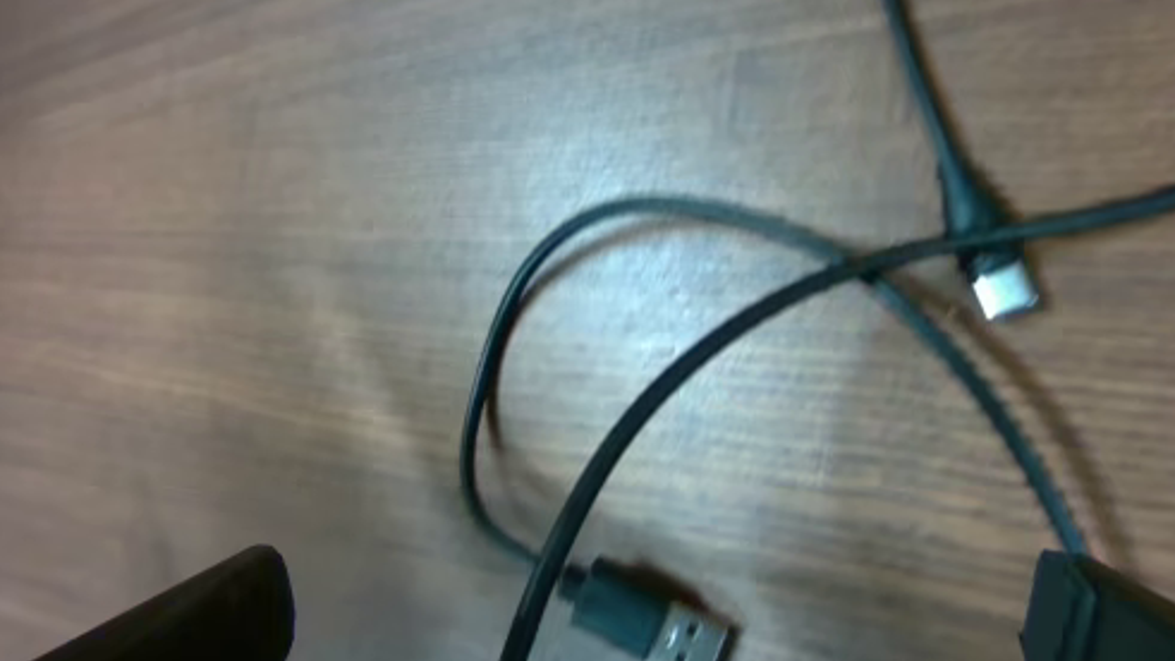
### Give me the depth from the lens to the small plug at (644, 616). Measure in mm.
About 150mm.

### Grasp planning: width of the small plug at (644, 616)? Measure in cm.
About 1.5cm.

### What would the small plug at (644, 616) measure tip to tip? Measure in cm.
About 3.7cm.

